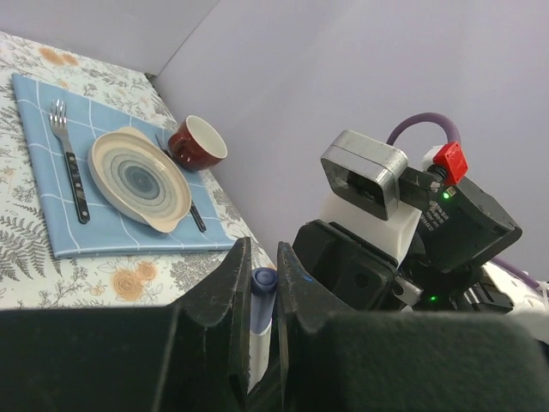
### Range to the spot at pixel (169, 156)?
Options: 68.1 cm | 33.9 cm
68.1 cm

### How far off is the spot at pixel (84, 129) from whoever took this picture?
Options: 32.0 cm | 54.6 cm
54.6 cm

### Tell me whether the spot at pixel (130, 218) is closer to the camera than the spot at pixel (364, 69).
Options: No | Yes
Yes

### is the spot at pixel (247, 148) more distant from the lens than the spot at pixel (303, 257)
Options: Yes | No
Yes

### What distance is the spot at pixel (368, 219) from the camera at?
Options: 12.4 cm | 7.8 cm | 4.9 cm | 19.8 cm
19.8 cm

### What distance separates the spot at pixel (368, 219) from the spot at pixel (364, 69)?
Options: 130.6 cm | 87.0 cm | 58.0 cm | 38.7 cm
58.0 cm

